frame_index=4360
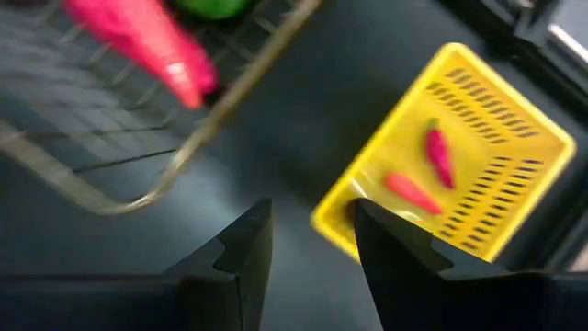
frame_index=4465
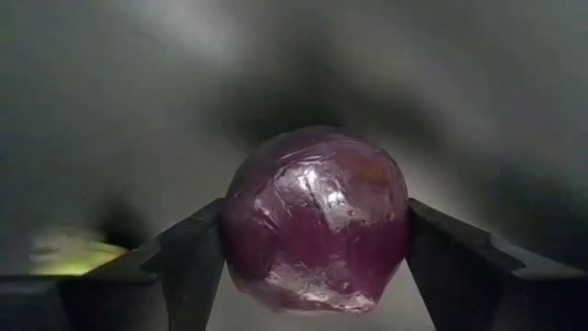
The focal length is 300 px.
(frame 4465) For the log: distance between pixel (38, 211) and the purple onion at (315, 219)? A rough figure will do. roughly 0.18 m
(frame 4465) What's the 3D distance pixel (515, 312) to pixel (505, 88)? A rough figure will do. ~0.11 m
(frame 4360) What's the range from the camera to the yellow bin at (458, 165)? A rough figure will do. Close to 0.25 m.
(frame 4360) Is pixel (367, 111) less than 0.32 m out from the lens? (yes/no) yes
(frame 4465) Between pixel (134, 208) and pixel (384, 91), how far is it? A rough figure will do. I'd say 0.15 m.
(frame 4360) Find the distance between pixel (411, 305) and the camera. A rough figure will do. It's about 0.07 m away.
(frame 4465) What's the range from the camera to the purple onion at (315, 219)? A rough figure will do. I'd say 0.08 m.
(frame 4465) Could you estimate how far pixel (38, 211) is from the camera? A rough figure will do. Somewhere near 0.17 m.
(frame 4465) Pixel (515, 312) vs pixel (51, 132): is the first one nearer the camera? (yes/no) yes
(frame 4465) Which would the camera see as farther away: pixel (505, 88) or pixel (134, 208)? Pixel (134, 208), by depth.
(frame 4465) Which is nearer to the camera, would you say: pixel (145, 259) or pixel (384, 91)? The closer one is pixel (145, 259).
